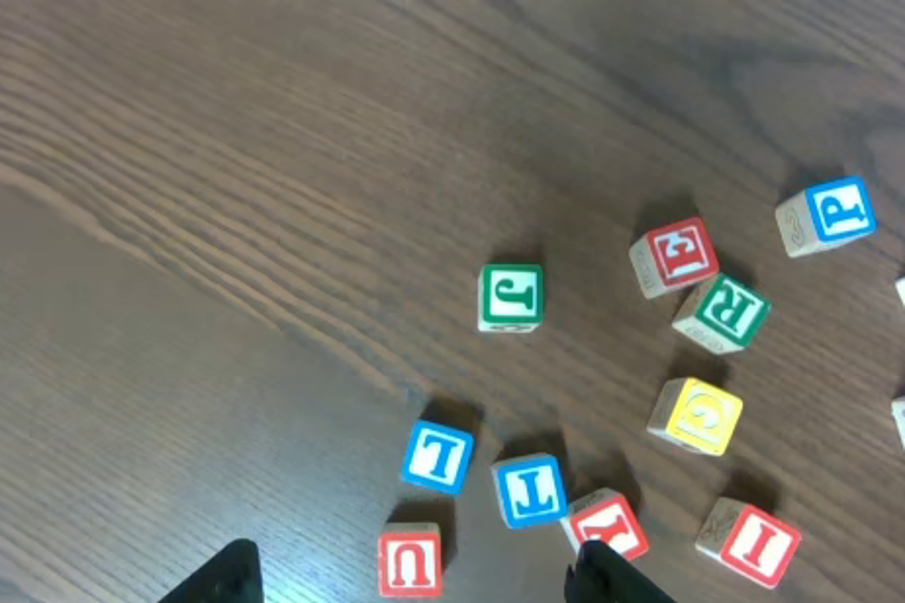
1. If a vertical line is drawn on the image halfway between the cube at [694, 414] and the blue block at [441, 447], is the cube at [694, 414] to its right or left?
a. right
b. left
a
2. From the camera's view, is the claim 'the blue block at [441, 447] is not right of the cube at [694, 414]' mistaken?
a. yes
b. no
b
